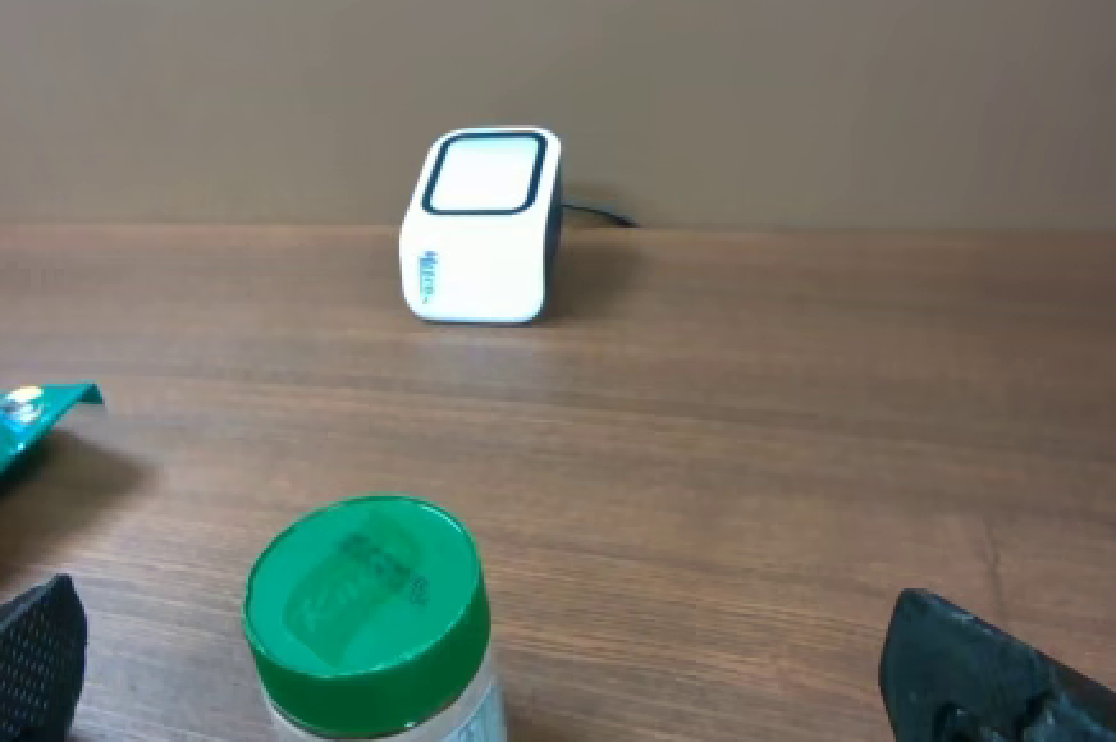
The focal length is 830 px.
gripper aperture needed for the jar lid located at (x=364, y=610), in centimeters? The jar lid located at (x=364, y=610) measures 6.0 cm across.
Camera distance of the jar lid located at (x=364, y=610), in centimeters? The distance from the camera to the jar lid located at (x=364, y=610) is 21.4 cm.
